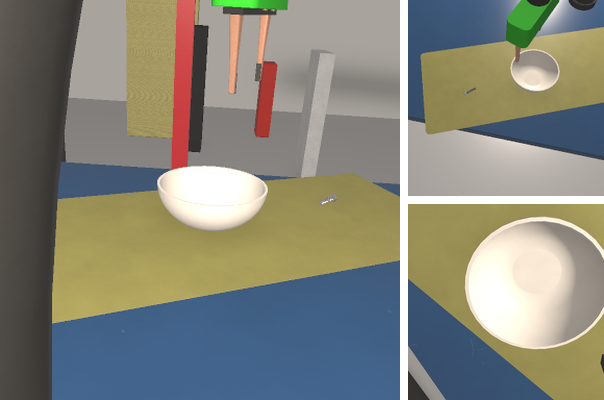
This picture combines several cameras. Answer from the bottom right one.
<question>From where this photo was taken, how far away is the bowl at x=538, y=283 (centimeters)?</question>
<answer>27.3 centimeters.</answer>
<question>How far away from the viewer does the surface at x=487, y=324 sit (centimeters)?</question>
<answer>25.5 centimeters.</answer>
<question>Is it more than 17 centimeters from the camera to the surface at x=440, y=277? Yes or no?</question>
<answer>Yes.</answer>
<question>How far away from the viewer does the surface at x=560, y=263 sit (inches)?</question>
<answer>10.3 inches.</answer>
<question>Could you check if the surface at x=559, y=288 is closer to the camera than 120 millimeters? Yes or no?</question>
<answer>No.</answer>
